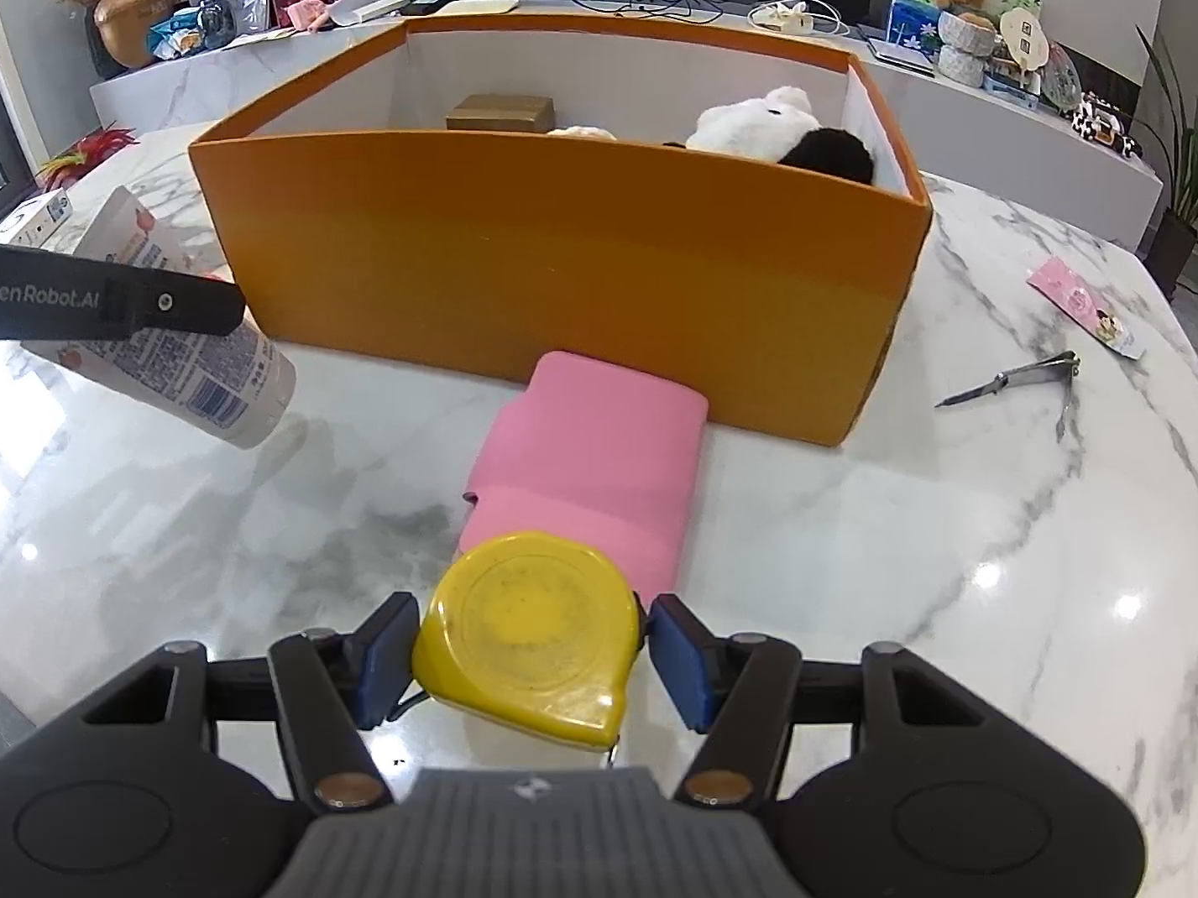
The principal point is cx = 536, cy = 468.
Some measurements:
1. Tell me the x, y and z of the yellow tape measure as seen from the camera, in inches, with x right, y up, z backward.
(0.0, -1.4, -4.9)
